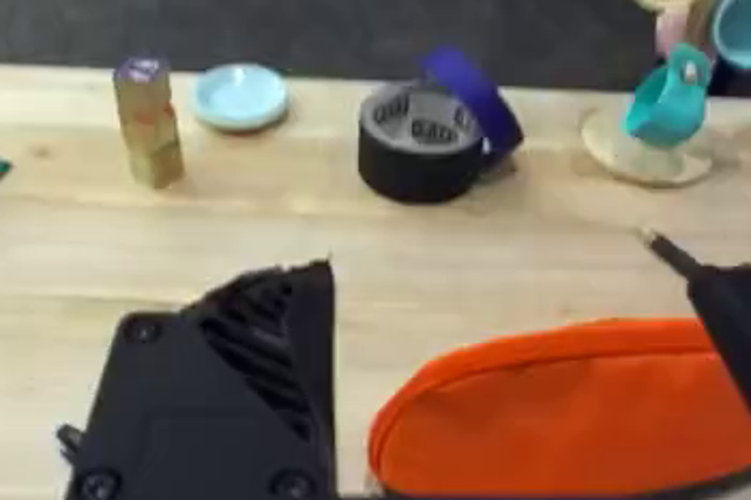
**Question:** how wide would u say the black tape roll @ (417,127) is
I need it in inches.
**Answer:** The black tape roll @ (417,127): about 3.4 inches.

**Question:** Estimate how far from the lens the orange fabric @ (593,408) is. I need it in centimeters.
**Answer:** That's 36.0 centimeters.

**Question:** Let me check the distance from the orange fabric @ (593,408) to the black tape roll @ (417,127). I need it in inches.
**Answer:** Approximately 12.4 inches.

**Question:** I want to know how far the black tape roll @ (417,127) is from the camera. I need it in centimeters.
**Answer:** The camera is 62.6 centimeters from the black tape roll @ (417,127).

